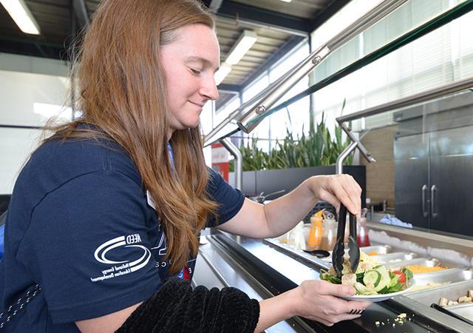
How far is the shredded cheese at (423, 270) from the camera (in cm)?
122.0
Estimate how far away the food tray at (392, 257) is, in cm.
136.0
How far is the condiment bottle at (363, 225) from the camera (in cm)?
149.8
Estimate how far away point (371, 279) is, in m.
0.74
